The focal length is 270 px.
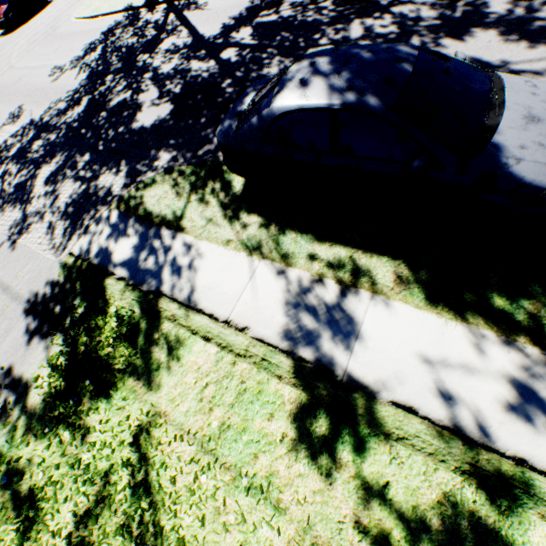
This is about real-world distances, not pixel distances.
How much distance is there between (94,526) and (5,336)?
13.5ft

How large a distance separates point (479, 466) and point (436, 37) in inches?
307

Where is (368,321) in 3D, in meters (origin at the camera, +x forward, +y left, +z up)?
(3.47, -1.22, -0.61)

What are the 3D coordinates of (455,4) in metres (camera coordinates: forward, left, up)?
(6.25, -4.17, 6.15)

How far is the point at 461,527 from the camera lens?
2.49m

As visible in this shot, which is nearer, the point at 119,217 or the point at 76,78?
the point at 119,217

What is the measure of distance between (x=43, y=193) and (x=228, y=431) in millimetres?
8179

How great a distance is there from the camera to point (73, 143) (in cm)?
847

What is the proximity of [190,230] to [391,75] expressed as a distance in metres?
3.83

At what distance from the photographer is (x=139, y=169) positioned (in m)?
6.75

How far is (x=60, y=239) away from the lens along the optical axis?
631 cm

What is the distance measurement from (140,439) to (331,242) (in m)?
3.84

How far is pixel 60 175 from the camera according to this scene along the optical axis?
25.2ft

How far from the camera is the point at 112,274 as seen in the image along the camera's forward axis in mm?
5184

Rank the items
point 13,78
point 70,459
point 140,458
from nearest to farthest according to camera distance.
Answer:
point 140,458, point 70,459, point 13,78

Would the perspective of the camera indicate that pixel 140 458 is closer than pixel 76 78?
Yes

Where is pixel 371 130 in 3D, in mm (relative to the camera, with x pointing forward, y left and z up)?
(3217, -1161, 1674)

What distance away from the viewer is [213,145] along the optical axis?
634 cm

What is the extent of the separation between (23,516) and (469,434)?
5.55 meters

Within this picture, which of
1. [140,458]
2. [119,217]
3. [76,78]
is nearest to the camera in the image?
[140,458]

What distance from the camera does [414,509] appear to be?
104 inches

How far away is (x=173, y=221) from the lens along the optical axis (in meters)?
5.39

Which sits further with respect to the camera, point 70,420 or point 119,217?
point 119,217
